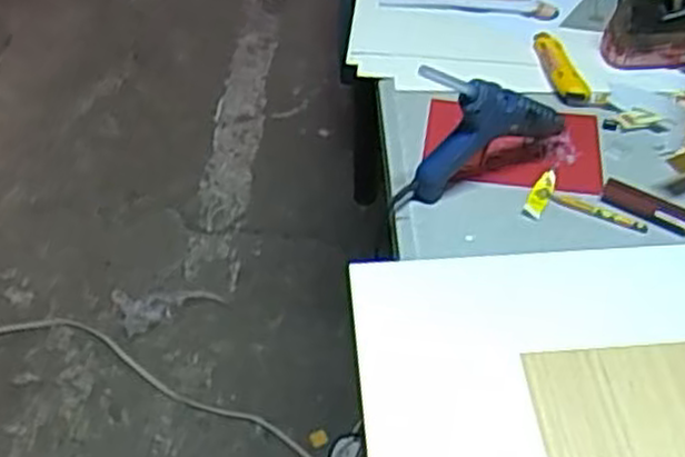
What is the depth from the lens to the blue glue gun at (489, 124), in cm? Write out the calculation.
Edges: (405, 192), (564, 119)
Physical span across the view ≈ 18.1 cm
Span in the image = √((564 − 405)² + (192 − 119)²) = 175 px
Focal length ≈ 860 px
Distance = focal length × physical span ÷ span in the image = 860 × 18.1 ÷ 175 = 88.9 cm
